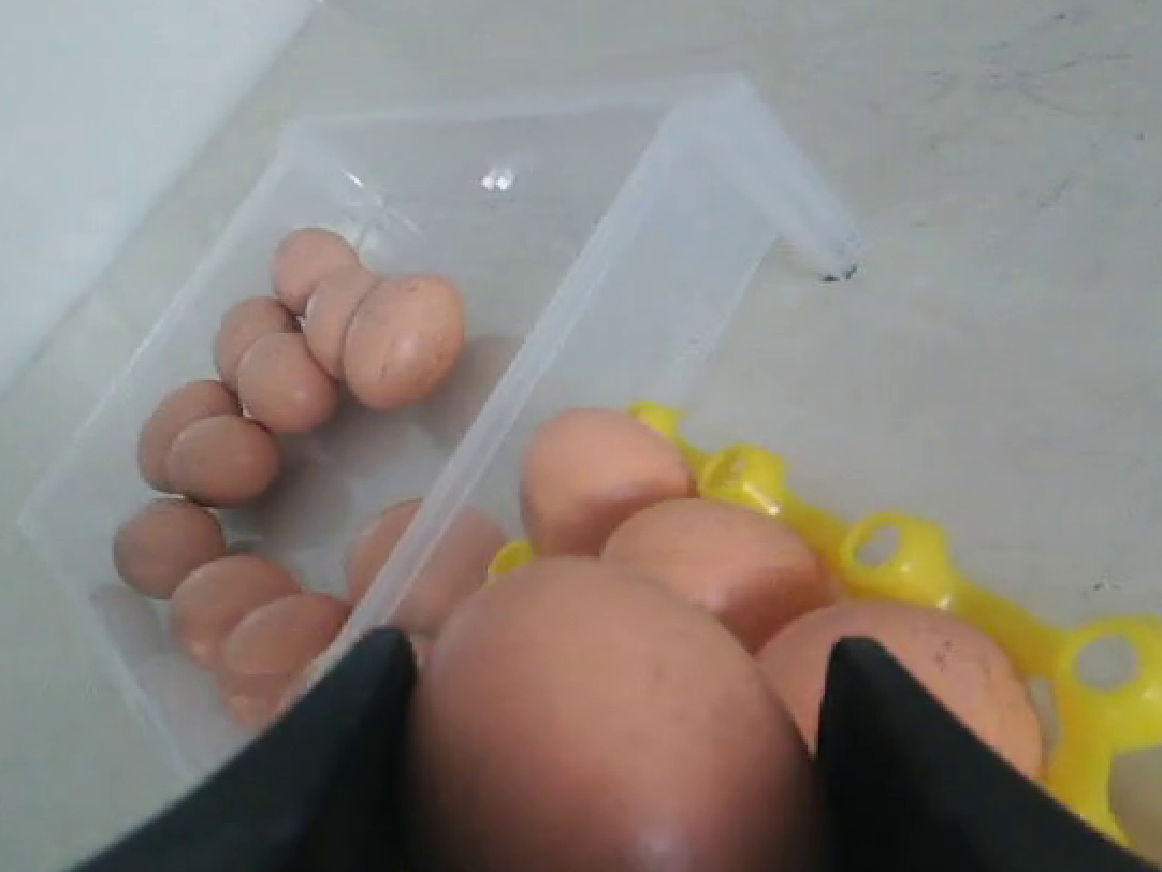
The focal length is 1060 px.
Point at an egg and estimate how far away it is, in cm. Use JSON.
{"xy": [617, 808], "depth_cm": 9.0}
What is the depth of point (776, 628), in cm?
20.5
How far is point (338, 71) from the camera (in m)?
0.83
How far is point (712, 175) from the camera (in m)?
0.31
